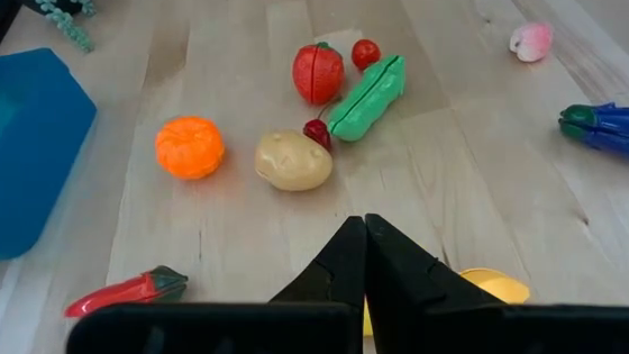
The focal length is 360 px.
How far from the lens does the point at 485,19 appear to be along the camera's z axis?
0.32 meters

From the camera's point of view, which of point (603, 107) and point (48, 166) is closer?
point (603, 107)

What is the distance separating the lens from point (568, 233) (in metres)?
0.21

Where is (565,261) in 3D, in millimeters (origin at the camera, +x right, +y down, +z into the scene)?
(145, 49, 204)

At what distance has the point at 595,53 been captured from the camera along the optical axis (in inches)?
10.77

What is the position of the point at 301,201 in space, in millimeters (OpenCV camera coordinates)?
(-9, 18, 267)

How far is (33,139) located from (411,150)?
0.31 metres

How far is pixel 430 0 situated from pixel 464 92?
12.8cm

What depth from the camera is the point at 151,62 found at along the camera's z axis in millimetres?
407

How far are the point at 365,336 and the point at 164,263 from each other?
15.3 cm

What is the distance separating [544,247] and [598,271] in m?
0.03

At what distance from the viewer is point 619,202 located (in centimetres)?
21.3

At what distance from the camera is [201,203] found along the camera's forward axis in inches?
11.32

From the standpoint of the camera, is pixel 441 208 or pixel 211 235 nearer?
pixel 441 208

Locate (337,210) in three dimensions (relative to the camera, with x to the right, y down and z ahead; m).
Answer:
(0.016, 0.024, 0.256)

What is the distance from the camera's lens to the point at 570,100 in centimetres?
25.7

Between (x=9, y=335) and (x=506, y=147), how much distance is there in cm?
37.7

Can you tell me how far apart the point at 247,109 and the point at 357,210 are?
147 millimetres

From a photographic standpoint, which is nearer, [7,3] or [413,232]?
[413,232]

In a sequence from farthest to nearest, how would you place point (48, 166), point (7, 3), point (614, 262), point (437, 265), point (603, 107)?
1. point (7, 3)
2. point (48, 166)
3. point (603, 107)
4. point (614, 262)
5. point (437, 265)

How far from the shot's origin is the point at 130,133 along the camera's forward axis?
0.35 metres

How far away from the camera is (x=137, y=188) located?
0.31m

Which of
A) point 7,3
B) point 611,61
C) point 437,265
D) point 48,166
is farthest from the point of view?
point 7,3
